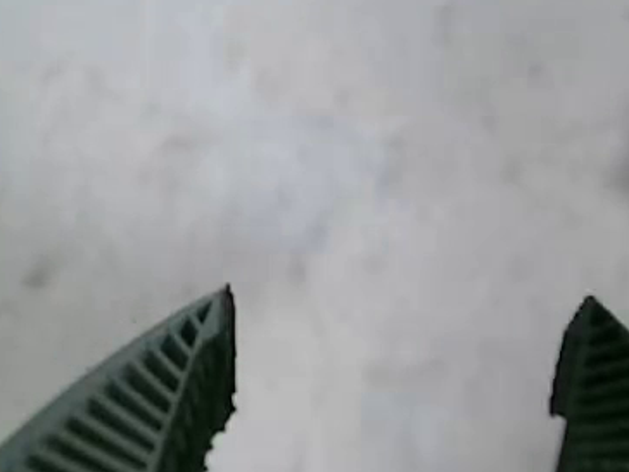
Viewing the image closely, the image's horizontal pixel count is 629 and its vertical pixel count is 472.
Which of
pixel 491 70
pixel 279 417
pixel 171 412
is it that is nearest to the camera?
pixel 171 412

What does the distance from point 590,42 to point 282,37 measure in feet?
0.27

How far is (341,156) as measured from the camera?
199mm

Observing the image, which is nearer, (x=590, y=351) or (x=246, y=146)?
(x=590, y=351)

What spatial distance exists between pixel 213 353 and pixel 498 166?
11.2cm

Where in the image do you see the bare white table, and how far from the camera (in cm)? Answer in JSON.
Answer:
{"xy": [71, 14], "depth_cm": 20.7}

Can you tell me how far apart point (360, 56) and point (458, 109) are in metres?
0.03

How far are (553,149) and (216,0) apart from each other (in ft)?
0.32

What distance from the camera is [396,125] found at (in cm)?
20.2

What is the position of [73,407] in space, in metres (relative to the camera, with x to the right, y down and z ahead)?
(-0.029, 0.020, 0.094)

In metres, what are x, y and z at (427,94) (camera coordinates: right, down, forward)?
(0.030, -0.037, 0.205)

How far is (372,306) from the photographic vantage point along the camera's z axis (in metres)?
0.19

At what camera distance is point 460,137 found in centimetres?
20.2

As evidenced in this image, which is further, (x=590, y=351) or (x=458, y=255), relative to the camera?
(x=458, y=255)

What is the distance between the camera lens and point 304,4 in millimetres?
210

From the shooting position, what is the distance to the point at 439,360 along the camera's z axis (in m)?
0.19

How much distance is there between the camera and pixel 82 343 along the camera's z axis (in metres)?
0.19

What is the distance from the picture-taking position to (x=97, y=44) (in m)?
0.20
